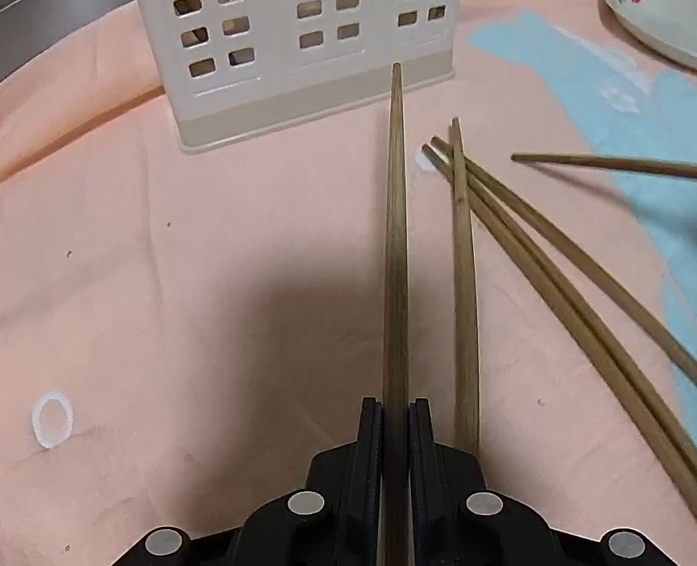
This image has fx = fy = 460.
Depth estimate for the cream utensil holder at (295, 37), please.
Approx. 22.7cm
quick q: the spot at (93, 299) under 11cm from the cam? Return a boolean.
False
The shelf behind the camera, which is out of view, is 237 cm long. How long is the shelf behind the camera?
237 cm
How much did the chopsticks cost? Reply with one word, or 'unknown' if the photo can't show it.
Unknown
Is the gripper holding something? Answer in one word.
Yes
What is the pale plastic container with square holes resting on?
A peach-coloured cloth or cover
Let me know the depth of the spot at (603, 272).
Approx. 19.2cm
